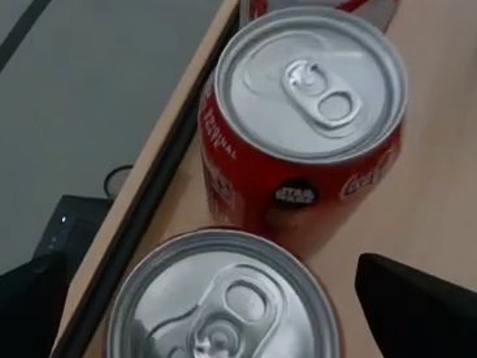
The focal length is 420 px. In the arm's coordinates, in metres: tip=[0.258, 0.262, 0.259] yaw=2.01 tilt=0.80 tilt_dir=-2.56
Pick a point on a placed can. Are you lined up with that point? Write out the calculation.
Placed can: at (221, 335)
Spot straight below the gripper: (218, 273)
Gap right in the image ~ 0.001 m
Gap up in the image ~ -0.017 m
Image right, in the arm's axes = (cos(yaw), sin(yaw)) = (cos(2.01), sin(2.01)) = (-0.425, 0.905)
Image up, in the arm's axes = (-sin(yaw), cos(yaw)) = (-0.905, -0.425)
Move = gap right * image right + gap up * image up = 0.001 * (-0.425, 0.905) + (-0.017) * (-0.905, -0.425) = (0.015, 0.008) m
Target = tip + move = (0.258, 0.262) + (0.015, 0.008) = (0.273, 0.270) m
Distance to move = sqrt(0.015**2 + 0.008**2) = 0.017 m
Lined up (within 0.02 m)? 0.017 < 0.02, so yes
